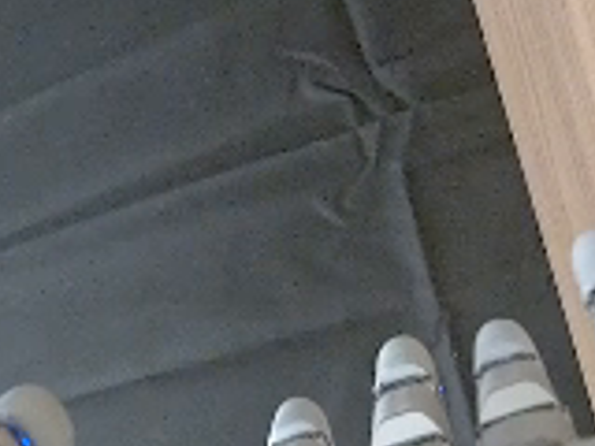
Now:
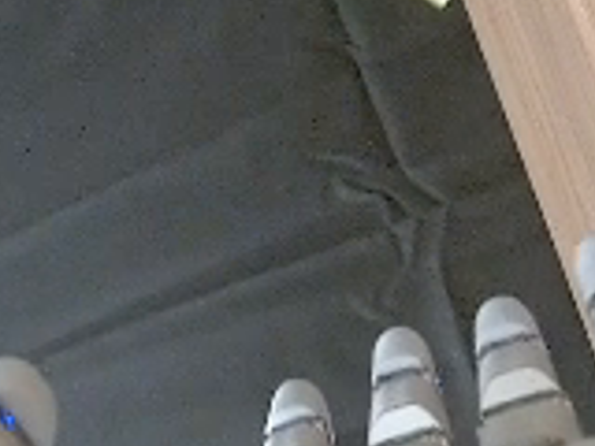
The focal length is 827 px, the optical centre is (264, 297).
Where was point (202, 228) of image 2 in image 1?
[167, 122]
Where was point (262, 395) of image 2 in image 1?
[222, 293]
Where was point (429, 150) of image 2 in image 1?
[398, 50]
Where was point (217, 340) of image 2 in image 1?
[179, 236]
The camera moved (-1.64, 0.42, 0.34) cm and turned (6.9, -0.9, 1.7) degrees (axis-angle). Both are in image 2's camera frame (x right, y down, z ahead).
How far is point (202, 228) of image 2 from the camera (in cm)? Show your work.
In image 1: (167, 122)
Lens distortion: small, but non-square pixels can throw off triangulation
Estimated depth: about 54.4 cm
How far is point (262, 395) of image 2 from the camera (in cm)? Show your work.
In image 1: (222, 293)
Lens distortion: small, but non-square pixels can throw off triangulation
Estimated depth: about 50.9 cm
